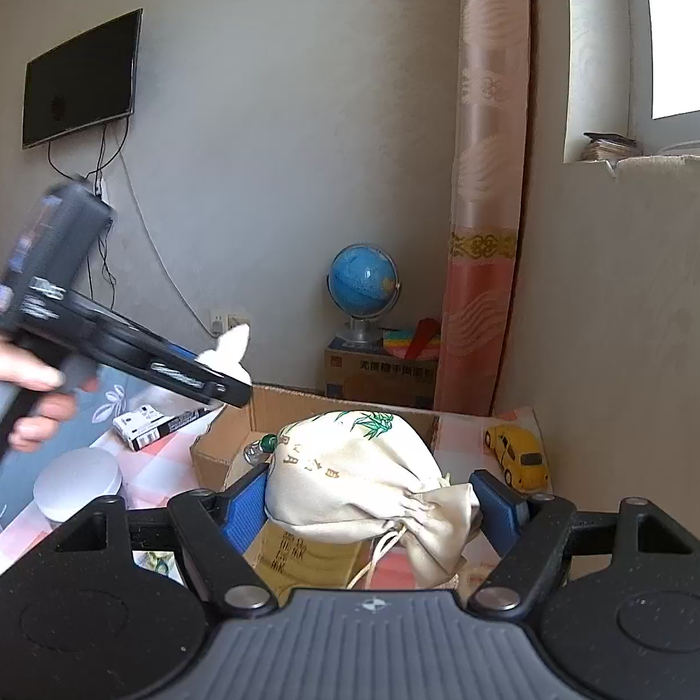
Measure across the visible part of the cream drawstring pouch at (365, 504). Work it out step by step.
Actual size ~ 4.3 cm
Endpoints: (334, 543), (420, 438)
Size in the image = sqrt((420 - 334)**2 + (543 - 438)**2) = 136 px
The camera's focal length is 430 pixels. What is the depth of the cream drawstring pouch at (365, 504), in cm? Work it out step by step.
Distance from the camera = focal length * actual size / size in the image = 430 * 4.3 / 136 = 13.6 cm
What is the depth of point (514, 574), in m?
0.062
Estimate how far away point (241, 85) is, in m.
1.097
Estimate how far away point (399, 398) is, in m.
1.213
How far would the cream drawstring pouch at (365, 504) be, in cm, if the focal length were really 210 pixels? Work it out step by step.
Distance from the camera = focal length * actual size / size in the image = 210 * 4.3 / 136 = 6.6 cm
